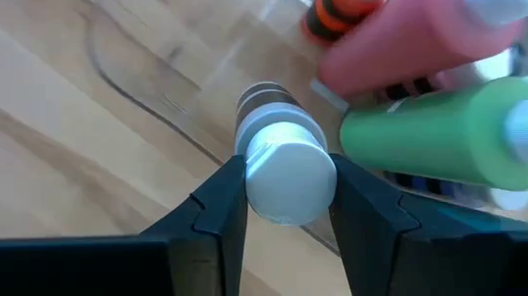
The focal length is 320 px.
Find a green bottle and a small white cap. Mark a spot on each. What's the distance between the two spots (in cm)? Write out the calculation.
Green bottle: pixel (432, 135), depth ~ 15.4 cm
Small white cap: pixel (291, 172), depth ~ 9.1 cm
Gap across the image ~ 7.4 cm
Depth gap = 15.4 - 9.1 = 6.3 cm
Distance = sqrt(gap across the image**2 + depth gap**2) = sqrt(7.4**2 + 6.3**2) = 9.7 cm
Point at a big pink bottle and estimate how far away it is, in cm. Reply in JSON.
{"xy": [448, 22], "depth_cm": 13.2}
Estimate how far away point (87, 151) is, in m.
0.23
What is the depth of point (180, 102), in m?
0.25
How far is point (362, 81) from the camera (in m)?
0.21
